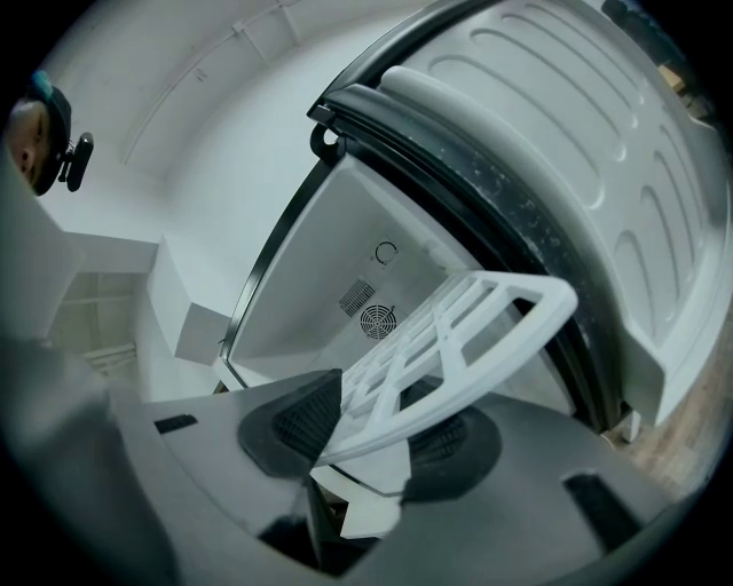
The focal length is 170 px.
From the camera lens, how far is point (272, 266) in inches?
7.11

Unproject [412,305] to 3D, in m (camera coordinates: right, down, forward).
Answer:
(0.095, 0.031, 0.349)

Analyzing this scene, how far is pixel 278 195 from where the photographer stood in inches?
23.04

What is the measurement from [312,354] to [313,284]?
212 millimetres

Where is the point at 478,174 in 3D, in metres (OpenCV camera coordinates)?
(0.056, -0.058, 0.069)

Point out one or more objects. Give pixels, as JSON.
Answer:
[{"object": "shelf", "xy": [458, 338]}]

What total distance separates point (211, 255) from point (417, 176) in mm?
1026

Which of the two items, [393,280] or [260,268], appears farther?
[393,280]

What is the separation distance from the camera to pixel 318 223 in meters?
0.179

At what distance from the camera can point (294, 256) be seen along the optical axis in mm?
194

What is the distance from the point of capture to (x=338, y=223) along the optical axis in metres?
0.204

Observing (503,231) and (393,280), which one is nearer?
(503,231)

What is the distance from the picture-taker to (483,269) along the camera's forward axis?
12.4 cm

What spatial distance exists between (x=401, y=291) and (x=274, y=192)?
63.7cm

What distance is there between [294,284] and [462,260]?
215 mm

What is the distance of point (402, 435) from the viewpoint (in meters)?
0.060

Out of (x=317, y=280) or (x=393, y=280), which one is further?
(x=393, y=280)

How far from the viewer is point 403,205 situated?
0.133 metres
